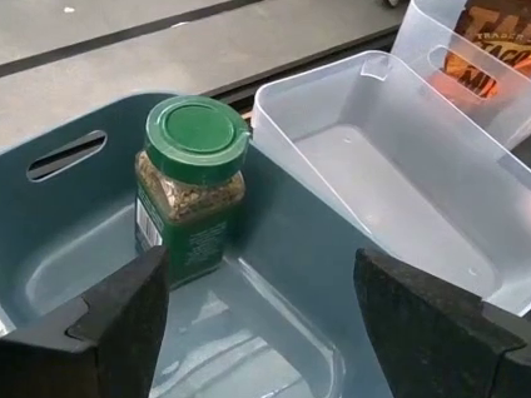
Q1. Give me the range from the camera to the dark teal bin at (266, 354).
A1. 23.0cm

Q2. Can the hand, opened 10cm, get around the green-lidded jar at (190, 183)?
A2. yes

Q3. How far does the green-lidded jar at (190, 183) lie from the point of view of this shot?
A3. 17.6cm

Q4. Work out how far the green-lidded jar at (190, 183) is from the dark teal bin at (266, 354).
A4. 11.7cm

